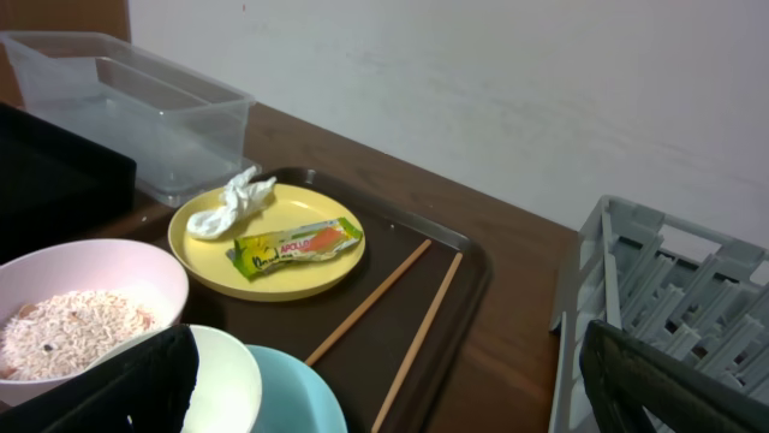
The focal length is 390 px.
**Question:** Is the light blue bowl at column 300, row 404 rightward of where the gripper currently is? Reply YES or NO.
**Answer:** NO

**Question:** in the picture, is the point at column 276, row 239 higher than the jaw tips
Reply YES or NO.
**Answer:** YES

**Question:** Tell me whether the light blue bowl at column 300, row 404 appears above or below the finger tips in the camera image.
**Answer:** below

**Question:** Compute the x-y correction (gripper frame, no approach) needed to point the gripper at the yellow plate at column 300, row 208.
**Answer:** left: 9.5cm; down: 11.0cm

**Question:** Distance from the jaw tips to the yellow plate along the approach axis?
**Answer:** 34.1cm

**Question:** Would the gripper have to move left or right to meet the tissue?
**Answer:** left

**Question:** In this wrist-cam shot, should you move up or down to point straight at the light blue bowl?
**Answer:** down

